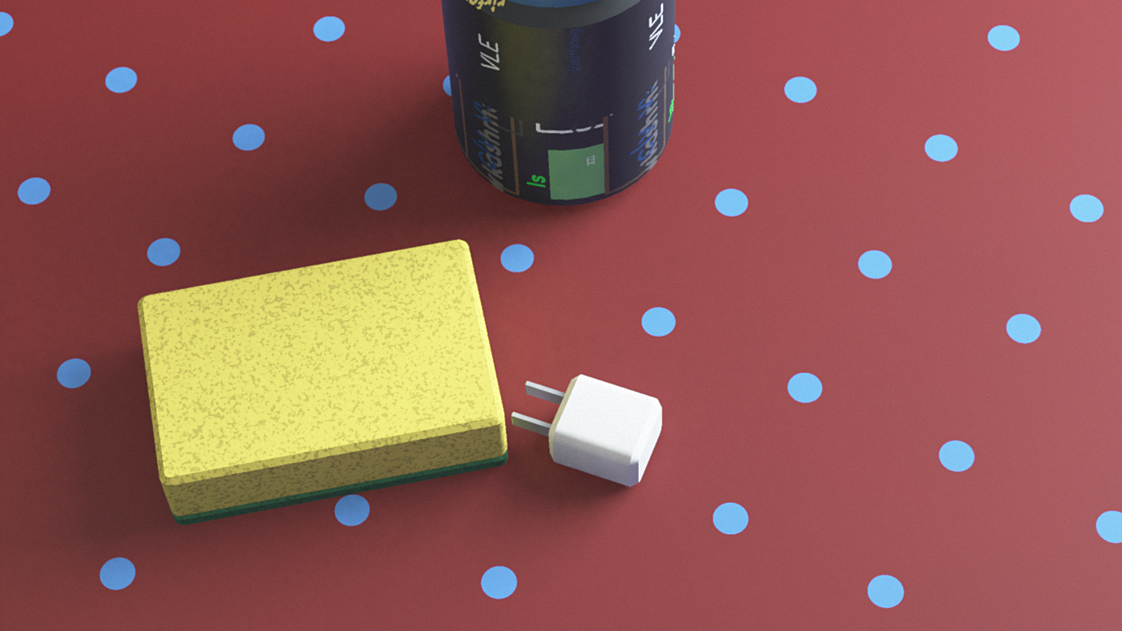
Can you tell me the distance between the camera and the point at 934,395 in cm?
84.1

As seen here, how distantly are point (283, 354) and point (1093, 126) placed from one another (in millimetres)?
306

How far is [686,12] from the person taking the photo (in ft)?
3.049

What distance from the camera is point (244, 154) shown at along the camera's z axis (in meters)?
0.901

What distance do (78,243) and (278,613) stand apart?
0.543ft

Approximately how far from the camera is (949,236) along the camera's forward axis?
0.874m

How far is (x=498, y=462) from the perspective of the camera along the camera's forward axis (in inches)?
32.60

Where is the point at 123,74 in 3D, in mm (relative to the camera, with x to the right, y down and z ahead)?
(-163, -90, 922)

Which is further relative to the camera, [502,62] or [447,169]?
[447,169]

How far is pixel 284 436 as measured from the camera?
0.804 metres

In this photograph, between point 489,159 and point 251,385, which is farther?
point 489,159

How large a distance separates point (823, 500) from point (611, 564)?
74mm

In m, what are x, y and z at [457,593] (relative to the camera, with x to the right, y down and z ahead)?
(-0.034, 0.091, 0.808)

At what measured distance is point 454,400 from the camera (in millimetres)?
809

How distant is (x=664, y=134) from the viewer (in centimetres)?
88.2

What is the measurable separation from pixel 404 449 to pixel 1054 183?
257 mm

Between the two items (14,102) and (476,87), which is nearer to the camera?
(476,87)
